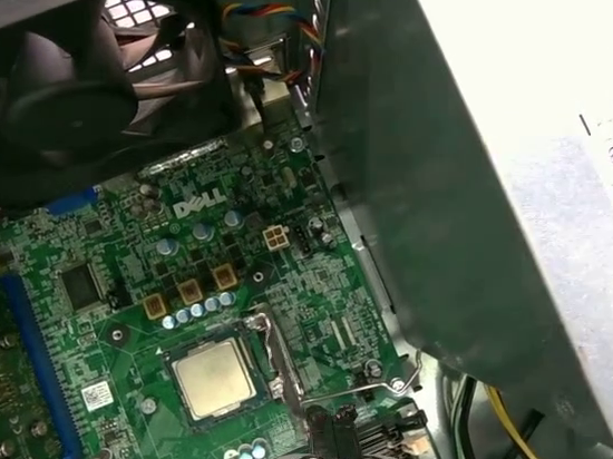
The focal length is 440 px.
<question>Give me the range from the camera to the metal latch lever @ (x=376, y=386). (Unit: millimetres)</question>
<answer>220 millimetres</answer>
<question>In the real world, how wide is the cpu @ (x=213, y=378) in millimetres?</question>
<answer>33 millimetres</answer>
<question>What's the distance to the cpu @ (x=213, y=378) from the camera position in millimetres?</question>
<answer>212 millimetres</answer>
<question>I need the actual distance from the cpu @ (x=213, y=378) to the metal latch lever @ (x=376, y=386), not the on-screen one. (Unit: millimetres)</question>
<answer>80 millimetres</answer>
